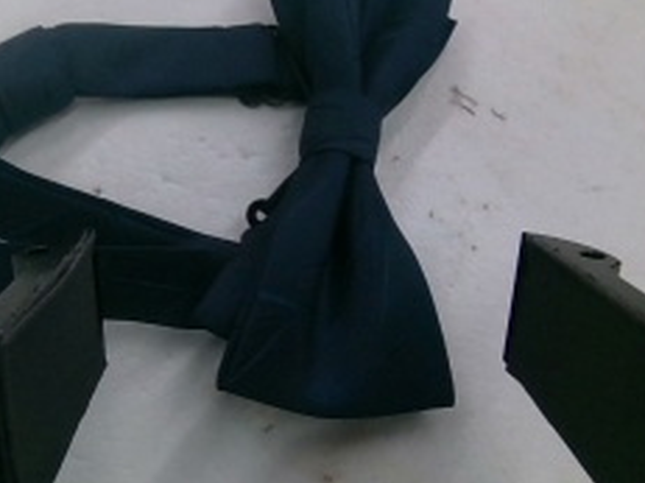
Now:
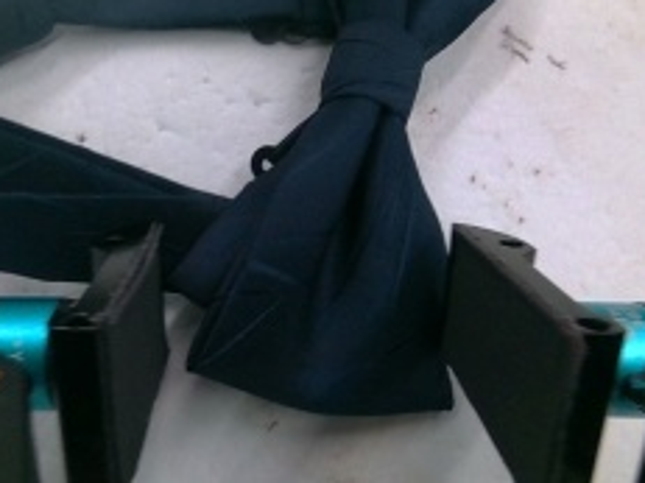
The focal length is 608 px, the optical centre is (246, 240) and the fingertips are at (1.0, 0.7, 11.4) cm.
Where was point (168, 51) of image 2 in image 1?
[169, 116]
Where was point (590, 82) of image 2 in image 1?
[527, 130]
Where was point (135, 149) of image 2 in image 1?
[143, 198]
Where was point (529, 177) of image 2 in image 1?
[478, 211]
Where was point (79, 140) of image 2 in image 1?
[97, 193]
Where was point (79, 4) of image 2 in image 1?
[94, 80]
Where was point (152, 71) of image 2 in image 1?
[155, 132]
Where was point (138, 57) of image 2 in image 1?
[143, 121]
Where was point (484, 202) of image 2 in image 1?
[442, 233]
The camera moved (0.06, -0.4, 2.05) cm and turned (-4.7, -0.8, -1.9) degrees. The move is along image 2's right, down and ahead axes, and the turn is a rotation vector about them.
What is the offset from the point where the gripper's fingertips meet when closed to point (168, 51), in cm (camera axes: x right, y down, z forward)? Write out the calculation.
Same point in image 1: (169, 116)
Lens distortion: small
Corrected for the turn = (169, 116) rotated by (4.7, 0.8, 1.9) degrees = (181, 61)
Shift in x = 181 - 168 = 13 px
Pixels from centre = 181 - 246 = -65 px
Depth = (focal length * move right - pixels from centre * move ahead) / shift = (608 * 0.06 - (-65) * 2.05) / 13 = (36.48 - (-133.25)) / 13 = 169.73 / 13 = 13.1 cm
Right of the camera = (x - centre x) * depth / focal length = (168 - 246) * 13.1 / 608 = -1.7 cm
Down from the camera = (y - centre y) * depth / focal length = (51 - 240) * 13.1 / 608 = -4.1 cm
Offset = (right, down, depth) - fingertips = (-1.7, -4.1, 13.1) - (1.0, 0.7, 11.4) = (-2.7, -4.8, 1.7) cm
Between the fingers? no
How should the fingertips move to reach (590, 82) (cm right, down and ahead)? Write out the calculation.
Same point in image 1: (527, 130)
Lens distortion: small
Corrected for the turn = (527, 130) rotated by (4.7, 0.8, 1.9) degrees = (547, 87)
Shift in x = 547 - 590 = -43 px
Pixels from centre = 547 - 246 = 301 px
Depth = (focal length * move right - pixels from centre * move ahead) / shift = (608 * 0.06 - 301 * 2.05) / (-43) = (36.48 - 617.05) / (-43) = -580.57 / (-43) = 13.5 cm
Right of the camera = (x - centre x) * depth / focal length = (590 - 246) * 13.5 / 608 = 7.6 cm
Down from the camera = (y - centre y) * depth / focal length = (82 - 240) * 13.5 / 608 = -3.5 cm
Offset = (right, down, depth) - fingertips = (7.6, -3.5, 13.5) - (1.0, 0.7, 11.4) = (6.6, -4.2, 2.1) cm
Between the fingers? no
